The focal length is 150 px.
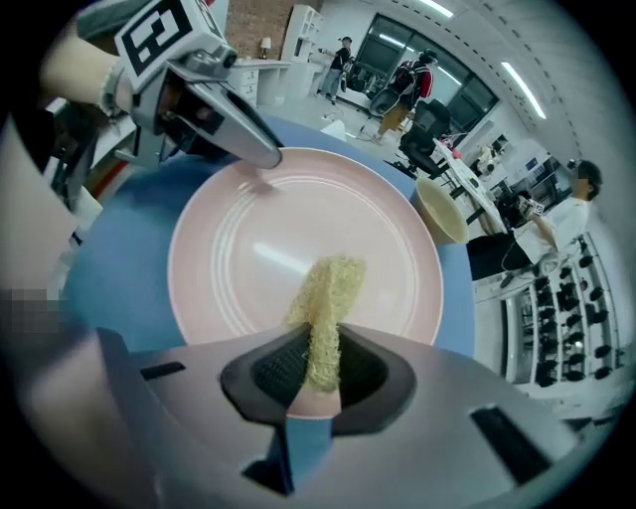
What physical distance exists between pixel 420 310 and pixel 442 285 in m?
0.036

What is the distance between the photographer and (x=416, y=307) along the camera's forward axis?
13.5 cm

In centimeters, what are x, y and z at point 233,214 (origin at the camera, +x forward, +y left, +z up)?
(12.8, 8.6, 3.3)

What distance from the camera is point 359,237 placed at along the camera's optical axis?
16.5 centimetres

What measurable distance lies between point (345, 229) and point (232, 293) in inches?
5.05

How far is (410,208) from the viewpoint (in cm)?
16.9

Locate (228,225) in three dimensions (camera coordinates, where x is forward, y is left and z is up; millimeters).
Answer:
(123, 88, 22)

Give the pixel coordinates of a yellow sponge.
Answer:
[328,303]

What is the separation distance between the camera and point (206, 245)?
10.7cm

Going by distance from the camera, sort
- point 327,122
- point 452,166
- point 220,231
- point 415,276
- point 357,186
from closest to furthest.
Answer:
point 220,231
point 415,276
point 357,186
point 452,166
point 327,122

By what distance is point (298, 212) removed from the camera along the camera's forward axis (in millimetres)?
159

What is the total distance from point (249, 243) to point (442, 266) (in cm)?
26.3

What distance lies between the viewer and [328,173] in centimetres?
17.6

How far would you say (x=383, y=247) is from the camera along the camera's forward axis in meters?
0.166

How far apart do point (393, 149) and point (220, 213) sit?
2.992 metres

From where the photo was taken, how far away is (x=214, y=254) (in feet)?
0.361

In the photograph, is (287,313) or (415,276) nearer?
(287,313)

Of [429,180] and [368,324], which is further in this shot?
[429,180]
